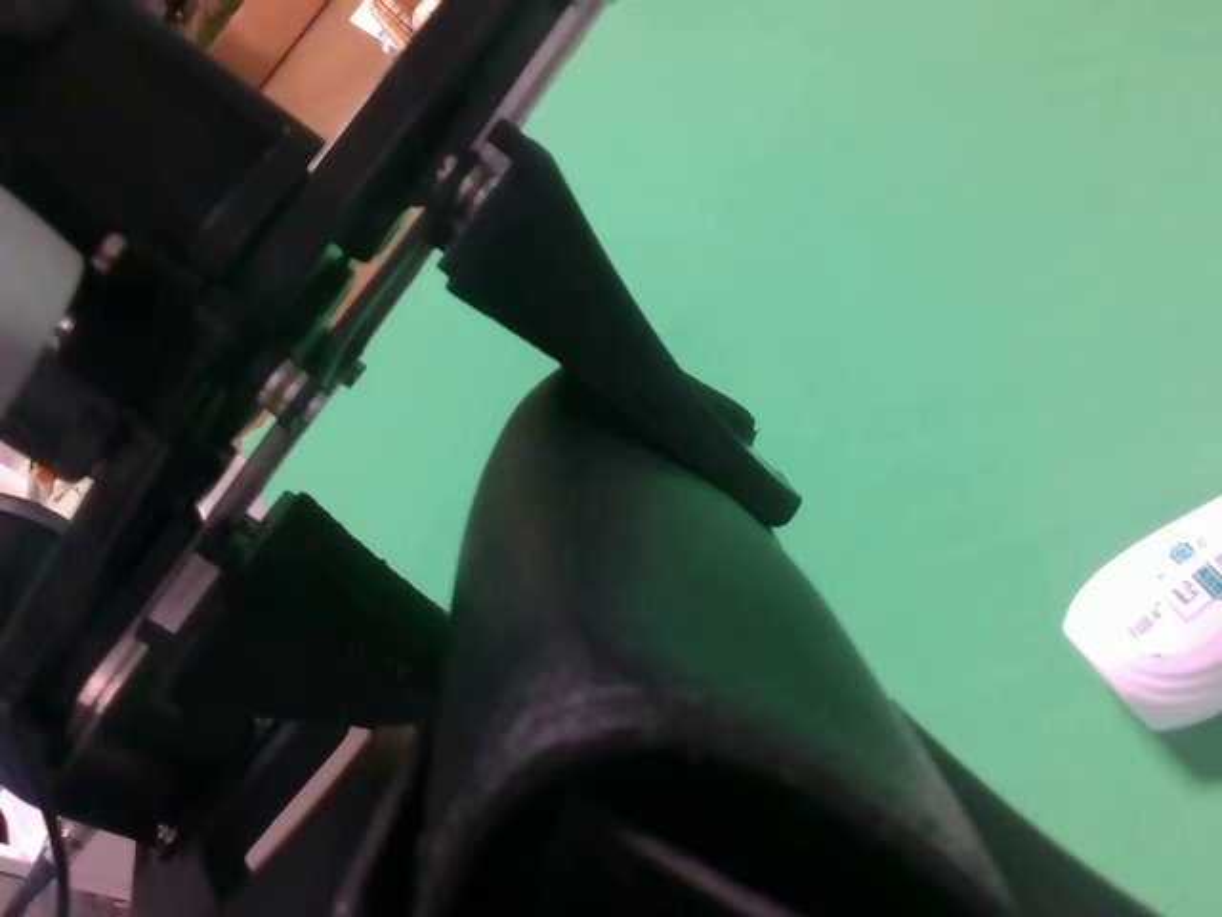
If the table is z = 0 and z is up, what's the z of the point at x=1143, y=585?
3.7 cm.
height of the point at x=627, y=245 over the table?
0.0 cm.
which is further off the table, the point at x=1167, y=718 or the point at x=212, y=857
The point at x=212, y=857.
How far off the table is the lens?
33.7 cm.
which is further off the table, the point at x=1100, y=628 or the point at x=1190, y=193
The point at x=1100, y=628.
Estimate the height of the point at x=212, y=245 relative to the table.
28.7 cm.
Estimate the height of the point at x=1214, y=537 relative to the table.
3.7 cm.
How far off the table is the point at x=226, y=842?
4.7 cm.
